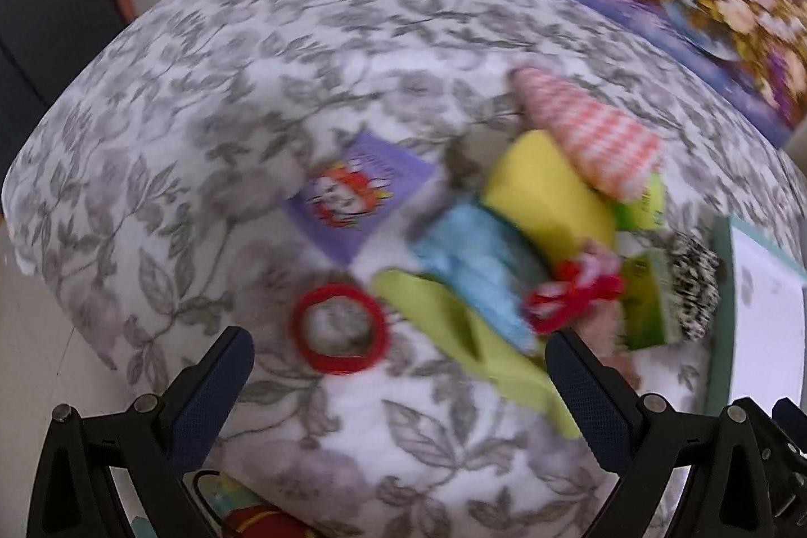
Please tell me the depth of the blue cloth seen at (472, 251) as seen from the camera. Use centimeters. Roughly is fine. About 20 centimeters.
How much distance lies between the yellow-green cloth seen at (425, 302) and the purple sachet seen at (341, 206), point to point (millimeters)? My estimate is 75 millimeters.
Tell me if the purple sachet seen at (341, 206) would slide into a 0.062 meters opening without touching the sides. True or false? True
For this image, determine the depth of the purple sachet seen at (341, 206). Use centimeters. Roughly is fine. That's 20 centimeters.
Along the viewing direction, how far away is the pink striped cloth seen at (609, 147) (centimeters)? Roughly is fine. About 21 centimeters from the camera.
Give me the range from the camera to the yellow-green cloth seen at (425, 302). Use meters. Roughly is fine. Somewhere near 0.20 meters.
